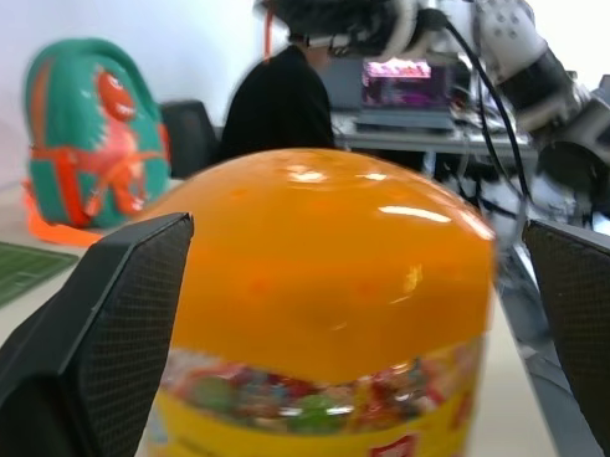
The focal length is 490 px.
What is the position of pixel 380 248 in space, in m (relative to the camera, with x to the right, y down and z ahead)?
(0.022, 0.006, 0.143)

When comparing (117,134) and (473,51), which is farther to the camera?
(117,134)

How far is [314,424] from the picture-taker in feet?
0.481

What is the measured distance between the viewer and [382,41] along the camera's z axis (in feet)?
1.238

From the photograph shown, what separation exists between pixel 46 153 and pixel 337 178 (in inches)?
19.09

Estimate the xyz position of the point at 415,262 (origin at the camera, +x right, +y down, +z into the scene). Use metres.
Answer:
(0.032, 0.010, 0.142)

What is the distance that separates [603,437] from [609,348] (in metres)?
0.014

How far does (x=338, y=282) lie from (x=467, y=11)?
0.340 m

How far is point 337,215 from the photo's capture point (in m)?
0.152

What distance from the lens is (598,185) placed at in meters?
0.392

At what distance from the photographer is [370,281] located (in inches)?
5.44

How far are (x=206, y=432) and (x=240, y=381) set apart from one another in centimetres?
2.2

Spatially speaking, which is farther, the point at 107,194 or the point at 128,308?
the point at 107,194

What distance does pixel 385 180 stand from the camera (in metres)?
0.170

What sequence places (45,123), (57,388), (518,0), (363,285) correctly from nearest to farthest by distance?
(57,388) < (363,285) < (518,0) < (45,123)

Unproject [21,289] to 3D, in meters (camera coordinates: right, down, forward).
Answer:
(-0.270, 0.058, 0.477)

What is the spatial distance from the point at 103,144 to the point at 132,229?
54.2 centimetres

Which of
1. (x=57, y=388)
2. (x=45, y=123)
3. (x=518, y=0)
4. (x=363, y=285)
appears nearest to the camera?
(x=57, y=388)

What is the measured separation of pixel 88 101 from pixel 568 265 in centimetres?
58.2

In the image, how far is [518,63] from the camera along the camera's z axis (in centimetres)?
38.4

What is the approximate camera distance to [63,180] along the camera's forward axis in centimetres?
55.7

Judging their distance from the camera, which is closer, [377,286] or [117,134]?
[377,286]

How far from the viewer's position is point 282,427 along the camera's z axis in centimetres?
14.7
